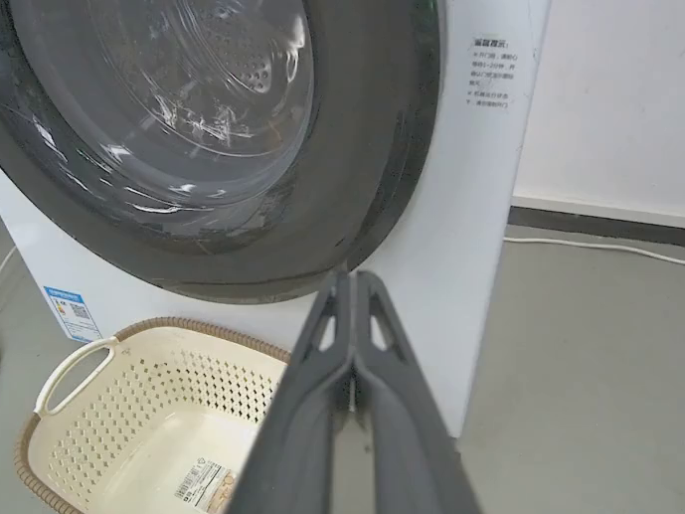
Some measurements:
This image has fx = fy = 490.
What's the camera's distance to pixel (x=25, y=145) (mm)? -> About 488 mm
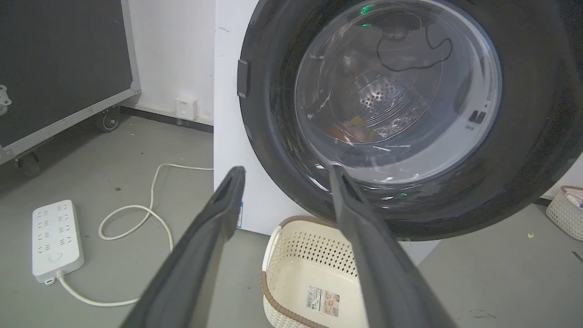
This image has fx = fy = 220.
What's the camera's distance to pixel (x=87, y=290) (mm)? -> About 487 mm
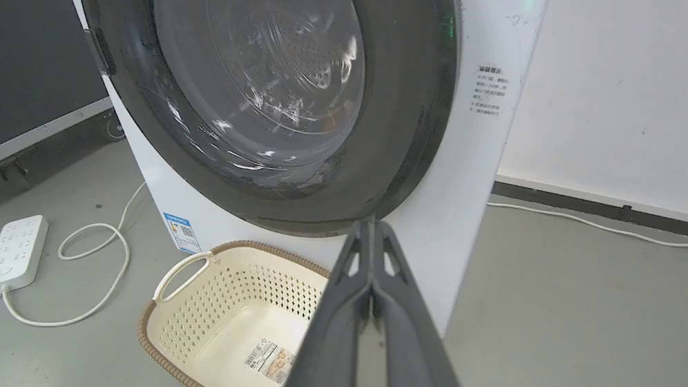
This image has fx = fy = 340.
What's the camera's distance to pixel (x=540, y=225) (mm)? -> About 873 mm
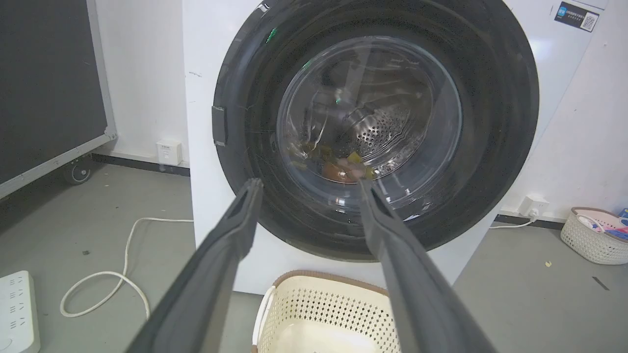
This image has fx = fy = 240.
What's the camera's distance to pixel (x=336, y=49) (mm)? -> About 355 mm
